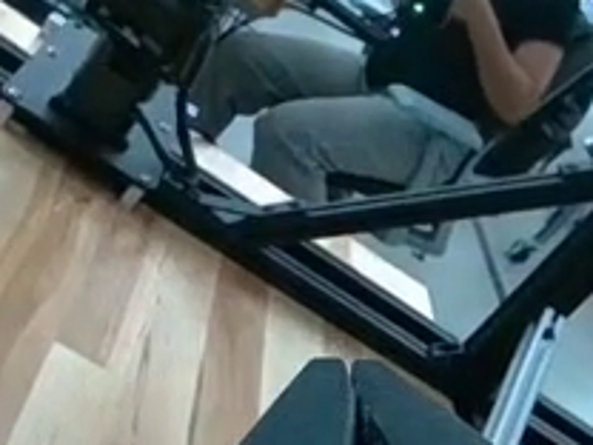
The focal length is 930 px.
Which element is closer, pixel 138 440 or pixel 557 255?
pixel 138 440

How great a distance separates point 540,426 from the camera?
785 millimetres

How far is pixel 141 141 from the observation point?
0.71m

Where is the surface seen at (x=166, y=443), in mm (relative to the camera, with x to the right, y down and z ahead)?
(-70, 119, 493)

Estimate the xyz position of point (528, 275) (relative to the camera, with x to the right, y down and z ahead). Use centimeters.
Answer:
(18.0, 4.1, 72.2)

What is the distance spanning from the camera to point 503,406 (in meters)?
0.72

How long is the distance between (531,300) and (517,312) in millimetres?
15

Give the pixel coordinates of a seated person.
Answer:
[480, 7]

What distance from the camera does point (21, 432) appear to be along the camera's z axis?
43.1cm

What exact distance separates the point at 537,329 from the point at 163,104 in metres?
0.35

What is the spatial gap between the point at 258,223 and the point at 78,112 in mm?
156

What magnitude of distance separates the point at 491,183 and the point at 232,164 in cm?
25.3

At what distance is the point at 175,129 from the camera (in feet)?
2.42

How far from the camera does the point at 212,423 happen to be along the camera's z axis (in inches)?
20.98

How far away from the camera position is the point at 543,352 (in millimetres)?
726

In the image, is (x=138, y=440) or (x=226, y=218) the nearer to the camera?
(x=138, y=440)

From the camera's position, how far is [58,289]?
53.7 cm
